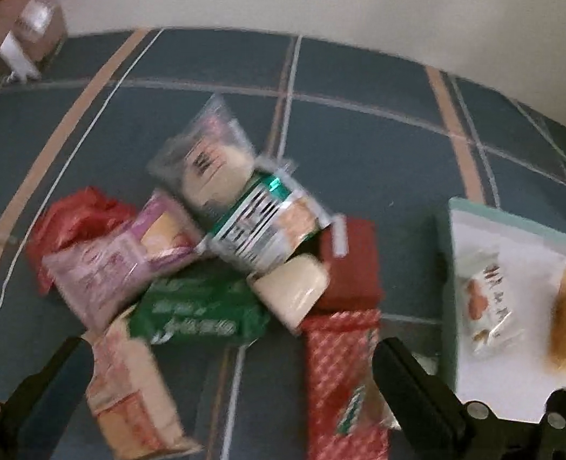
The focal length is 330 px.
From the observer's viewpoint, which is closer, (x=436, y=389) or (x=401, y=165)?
(x=436, y=389)

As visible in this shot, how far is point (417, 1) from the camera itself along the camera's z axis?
35.6 cm

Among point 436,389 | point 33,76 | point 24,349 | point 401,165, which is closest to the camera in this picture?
point 436,389

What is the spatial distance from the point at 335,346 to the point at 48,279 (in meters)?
0.232

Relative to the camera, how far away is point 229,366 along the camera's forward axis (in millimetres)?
218

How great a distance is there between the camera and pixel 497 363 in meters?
0.229

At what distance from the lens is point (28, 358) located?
0.195 metres

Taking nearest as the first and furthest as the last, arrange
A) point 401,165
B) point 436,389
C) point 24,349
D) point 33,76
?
point 436,389
point 24,349
point 401,165
point 33,76

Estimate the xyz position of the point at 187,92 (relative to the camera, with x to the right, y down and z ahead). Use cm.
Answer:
(-10.9, -16.5, 35.9)

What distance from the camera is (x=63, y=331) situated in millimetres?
212

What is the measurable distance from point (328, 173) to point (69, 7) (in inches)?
19.68

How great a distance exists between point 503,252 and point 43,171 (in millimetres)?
491

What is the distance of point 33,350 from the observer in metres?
0.199

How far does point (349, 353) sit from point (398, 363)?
0.137 meters

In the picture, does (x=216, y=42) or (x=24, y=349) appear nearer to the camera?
(x=24, y=349)

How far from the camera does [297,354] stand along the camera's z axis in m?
0.227

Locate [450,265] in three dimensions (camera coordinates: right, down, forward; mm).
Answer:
(141, 28, 251)

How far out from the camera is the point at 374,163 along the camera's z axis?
1.055 ft

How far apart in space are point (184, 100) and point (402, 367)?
0.357m

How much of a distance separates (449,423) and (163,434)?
163 mm

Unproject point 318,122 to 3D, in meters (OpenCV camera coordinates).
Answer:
(0.040, -0.115, 0.344)

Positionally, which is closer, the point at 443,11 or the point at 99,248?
the point at 99,248

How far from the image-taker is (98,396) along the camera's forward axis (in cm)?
16.7
